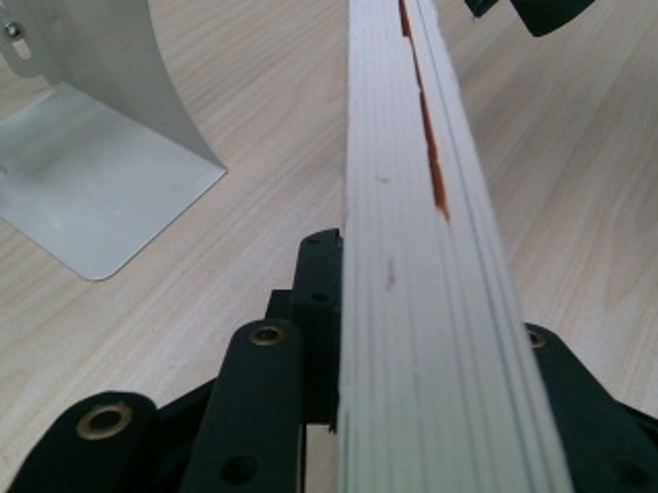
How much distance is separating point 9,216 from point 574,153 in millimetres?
292

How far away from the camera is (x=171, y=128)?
9.27 inches

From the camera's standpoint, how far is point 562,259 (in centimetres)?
20.0

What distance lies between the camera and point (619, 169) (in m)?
0.232

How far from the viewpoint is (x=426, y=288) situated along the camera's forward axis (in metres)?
0.069

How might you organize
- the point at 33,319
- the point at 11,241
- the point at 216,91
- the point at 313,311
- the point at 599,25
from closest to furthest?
the point at 313,311 < the point at 33,319 < the point at 11,241 < the point at 216,91 < the point at 599,25

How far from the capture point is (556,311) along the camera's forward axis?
0.608 ft

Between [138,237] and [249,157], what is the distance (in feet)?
0.231

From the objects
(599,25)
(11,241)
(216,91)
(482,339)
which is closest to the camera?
(482,339)

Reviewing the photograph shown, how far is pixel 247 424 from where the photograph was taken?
6.2 centimetres

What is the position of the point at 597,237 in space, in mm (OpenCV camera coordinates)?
(126, -4, 207)

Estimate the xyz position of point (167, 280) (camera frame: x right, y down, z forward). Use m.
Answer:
(-0.070, 0.015, 0.196)

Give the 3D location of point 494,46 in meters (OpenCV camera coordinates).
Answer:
(0.113, -0.136, 0.300)

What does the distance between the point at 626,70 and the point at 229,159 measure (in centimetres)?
25.8

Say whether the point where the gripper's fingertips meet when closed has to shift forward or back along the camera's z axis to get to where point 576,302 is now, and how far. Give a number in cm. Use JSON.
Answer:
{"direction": "forward", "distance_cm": 7.4}

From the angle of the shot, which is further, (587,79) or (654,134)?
(587,79)

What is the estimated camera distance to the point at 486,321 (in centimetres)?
6.6

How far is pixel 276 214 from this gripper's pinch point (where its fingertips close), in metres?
0.112

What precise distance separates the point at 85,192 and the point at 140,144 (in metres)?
0.040

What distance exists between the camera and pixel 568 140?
0.245 m

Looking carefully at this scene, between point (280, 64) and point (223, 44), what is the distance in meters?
0.048

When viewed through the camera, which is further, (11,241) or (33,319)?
(11,241)

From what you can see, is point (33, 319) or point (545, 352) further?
point (33, 319)

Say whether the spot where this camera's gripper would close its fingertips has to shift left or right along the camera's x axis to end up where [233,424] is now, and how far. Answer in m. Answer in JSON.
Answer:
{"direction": "left", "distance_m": 0.024}

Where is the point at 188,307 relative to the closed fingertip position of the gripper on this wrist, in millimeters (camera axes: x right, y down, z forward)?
(-70, 18, 75)

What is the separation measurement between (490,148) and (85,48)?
22.1cm

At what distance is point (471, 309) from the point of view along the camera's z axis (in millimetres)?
67
